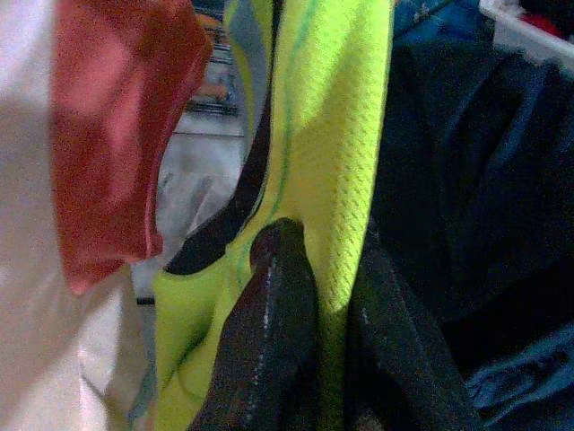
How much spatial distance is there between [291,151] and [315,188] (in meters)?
0.017

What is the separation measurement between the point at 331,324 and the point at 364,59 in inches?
1.85

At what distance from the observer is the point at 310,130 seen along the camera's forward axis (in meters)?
0.073

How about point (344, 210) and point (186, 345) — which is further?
point (186, 345)

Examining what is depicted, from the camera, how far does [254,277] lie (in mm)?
69

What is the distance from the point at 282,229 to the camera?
77 millimetres

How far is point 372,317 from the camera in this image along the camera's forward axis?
59mm

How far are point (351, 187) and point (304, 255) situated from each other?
0.054ft

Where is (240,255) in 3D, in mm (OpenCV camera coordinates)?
(-14, 13, 112)

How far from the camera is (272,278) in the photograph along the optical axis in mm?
63

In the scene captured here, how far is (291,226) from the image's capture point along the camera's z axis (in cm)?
7.9

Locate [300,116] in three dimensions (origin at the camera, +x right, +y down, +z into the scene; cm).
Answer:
(0.3, -2.0, 7.6)

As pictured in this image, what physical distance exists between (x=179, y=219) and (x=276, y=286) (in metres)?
1.001

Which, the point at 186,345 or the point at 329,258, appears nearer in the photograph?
the point at 329,258

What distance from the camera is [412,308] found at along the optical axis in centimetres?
6.2

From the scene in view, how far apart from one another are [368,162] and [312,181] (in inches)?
0.54

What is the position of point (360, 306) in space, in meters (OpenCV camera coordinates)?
(0.012, 0.016, 0.061)

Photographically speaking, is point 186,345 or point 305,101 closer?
point 305,101

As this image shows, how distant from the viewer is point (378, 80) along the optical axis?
0.205 feet

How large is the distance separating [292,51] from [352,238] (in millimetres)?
39

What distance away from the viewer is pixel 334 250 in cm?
6.5
